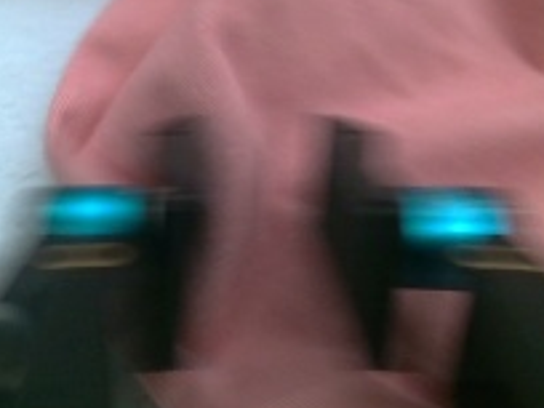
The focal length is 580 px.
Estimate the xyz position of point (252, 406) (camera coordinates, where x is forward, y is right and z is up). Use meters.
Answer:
(0.085, -0.003, -0.029)

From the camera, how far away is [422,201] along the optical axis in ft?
0.261

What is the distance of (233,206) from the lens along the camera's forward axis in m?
0.092

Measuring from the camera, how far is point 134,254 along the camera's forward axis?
0.073m

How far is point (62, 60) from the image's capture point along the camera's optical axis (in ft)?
0.411

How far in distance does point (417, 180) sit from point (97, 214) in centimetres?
5.4

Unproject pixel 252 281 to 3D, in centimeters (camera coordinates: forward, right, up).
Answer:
(9.2, -0.3, -1.2)

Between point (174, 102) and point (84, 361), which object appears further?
point (174, 102)

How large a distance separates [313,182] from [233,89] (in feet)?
0.070

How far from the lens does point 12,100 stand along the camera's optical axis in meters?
0.121

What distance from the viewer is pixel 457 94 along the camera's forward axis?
11.1 cm

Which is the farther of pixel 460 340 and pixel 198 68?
pixel 198 68

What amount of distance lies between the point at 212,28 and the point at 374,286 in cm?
5.4

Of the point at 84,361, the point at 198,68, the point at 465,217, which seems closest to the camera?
the point at 84,361

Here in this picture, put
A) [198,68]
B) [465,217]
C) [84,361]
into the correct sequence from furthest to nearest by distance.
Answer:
[198,68] → [465,217] → [84,361]

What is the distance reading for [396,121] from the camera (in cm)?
10.5

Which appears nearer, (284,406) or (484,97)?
(284,406)

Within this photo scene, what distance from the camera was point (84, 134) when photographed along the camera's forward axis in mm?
101

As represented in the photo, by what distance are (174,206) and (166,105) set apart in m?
0.027

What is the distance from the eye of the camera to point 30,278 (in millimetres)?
66

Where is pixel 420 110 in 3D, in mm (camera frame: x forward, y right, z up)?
(107, 26, 17)

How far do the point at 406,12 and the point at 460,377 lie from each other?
74 mm
